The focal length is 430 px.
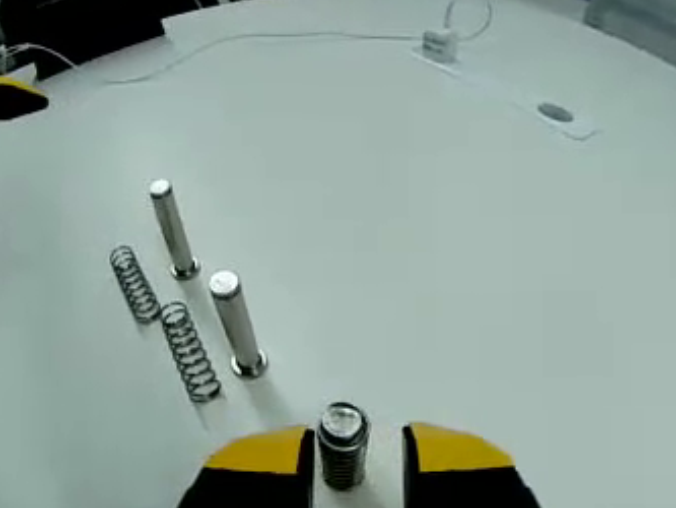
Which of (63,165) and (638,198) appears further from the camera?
(63,165)

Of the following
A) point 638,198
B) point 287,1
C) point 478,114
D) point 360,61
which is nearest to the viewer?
point 638,198

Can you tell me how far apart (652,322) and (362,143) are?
9.78 inches

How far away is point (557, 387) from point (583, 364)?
0.072 ft

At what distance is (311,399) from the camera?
18.1 centimetres

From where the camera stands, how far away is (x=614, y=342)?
0.635 feet

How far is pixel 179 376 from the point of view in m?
0.187

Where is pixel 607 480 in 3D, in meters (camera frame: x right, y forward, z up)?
(0.116, 0.142, -0.103)

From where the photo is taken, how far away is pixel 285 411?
0.177m

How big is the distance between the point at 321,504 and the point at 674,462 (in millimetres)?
166

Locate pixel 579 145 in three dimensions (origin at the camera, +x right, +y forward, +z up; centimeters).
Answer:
(22.4, 34.2, 9.9)

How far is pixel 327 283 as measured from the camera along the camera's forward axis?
0.230 m

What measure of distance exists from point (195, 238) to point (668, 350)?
0.952 ft

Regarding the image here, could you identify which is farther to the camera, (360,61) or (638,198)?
(360,61)

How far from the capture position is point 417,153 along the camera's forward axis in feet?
1.059

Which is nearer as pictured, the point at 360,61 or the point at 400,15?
the point at 360,61

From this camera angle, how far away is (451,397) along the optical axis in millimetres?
180

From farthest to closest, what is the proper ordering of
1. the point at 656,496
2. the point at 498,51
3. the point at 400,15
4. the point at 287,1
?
the point at 287,1
the point at 400,15
the point at 498,51
the point at 656,496

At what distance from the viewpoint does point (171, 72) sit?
0.468 metres

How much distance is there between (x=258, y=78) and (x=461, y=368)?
37.8 centimetres

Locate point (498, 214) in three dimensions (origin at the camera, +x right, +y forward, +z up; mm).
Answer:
(106, 270, 26)

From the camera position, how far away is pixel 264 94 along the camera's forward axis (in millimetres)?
403

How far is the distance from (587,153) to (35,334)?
1.450 feet
